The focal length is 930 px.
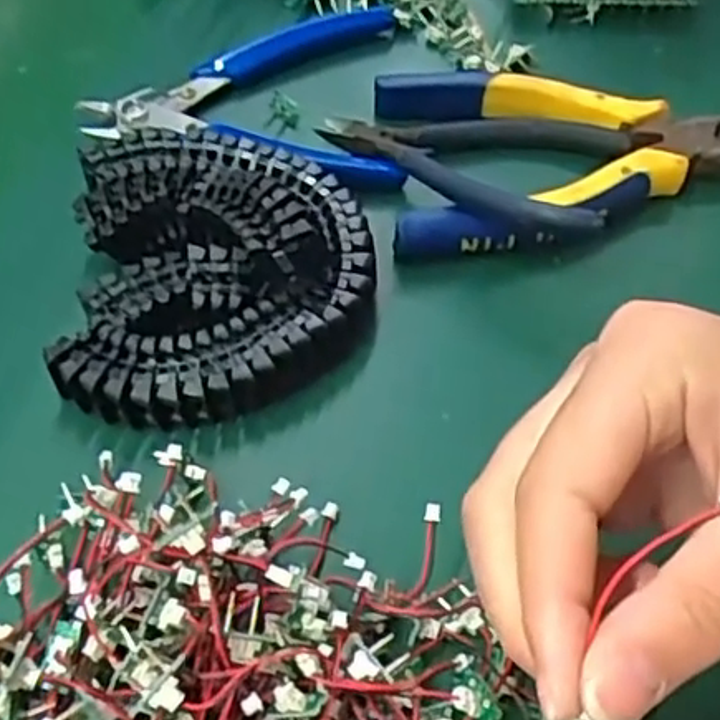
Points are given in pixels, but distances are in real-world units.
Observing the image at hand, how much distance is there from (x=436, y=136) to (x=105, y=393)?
16.4 cm

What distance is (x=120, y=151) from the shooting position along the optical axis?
330 millimetres

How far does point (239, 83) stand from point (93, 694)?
0.253 metres

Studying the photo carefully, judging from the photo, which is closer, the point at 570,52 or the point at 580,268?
the point at 580,268

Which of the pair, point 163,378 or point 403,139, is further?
point 403,139

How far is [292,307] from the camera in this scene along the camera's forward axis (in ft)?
0.976

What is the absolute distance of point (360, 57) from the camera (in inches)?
15.88

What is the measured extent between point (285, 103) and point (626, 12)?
16.3 cm

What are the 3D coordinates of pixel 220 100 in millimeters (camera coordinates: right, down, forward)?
(-56, -105, 377)

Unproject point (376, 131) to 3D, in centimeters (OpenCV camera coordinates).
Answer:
(0.6, -8.7, 35.4)

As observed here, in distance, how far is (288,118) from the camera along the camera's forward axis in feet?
1.220

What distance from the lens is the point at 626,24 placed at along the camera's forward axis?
1.350 feet

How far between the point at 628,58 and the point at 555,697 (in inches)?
12.39

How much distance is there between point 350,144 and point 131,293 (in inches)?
4.27

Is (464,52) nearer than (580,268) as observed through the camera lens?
No

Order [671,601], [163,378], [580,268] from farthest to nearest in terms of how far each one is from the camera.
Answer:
[580,268], [163,378], [671,601]

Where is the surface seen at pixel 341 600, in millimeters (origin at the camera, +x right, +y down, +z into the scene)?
(-5, 66, 257)

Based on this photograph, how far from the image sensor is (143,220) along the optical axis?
0.317 meters

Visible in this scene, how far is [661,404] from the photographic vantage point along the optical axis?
0.187m

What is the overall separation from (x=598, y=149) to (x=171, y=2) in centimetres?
21.0

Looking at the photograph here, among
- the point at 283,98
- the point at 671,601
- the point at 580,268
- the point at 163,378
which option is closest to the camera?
the point at 671,601

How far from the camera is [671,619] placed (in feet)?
0.558

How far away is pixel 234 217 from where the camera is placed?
0.972ft
